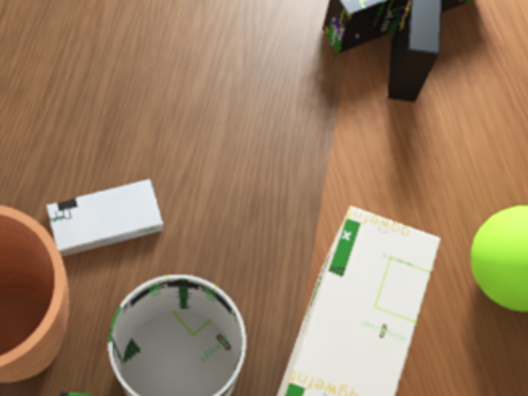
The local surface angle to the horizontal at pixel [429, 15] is 0°.
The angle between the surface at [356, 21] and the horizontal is 89°.
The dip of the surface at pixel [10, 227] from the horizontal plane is 86°.
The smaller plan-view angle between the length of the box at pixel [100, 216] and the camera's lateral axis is 18°.
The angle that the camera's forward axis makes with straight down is 23°.
